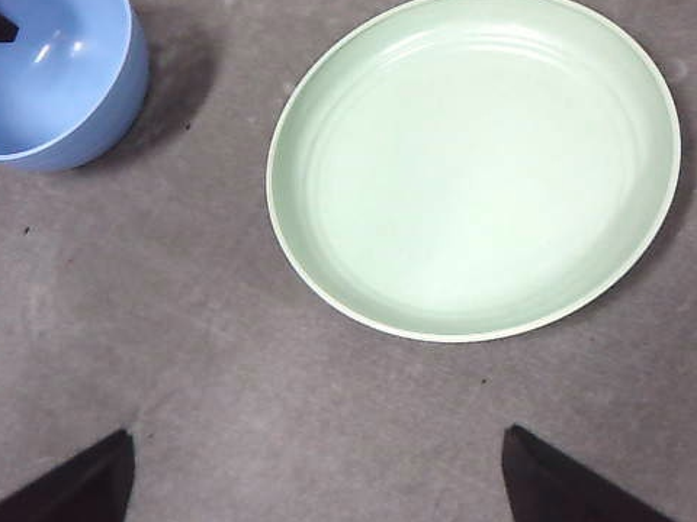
The depth at the green plate at (474, 164) is 14.0 inches.
The point at (562, 125) appears at a camera distance of 13.8 inches.
The blue bowl at (47, 68) and the green plate at (474, 164) are 11.6 inches apart.
In camera coordinates, the blue bowl at (47, 68) has a depth of 17.4 inches.
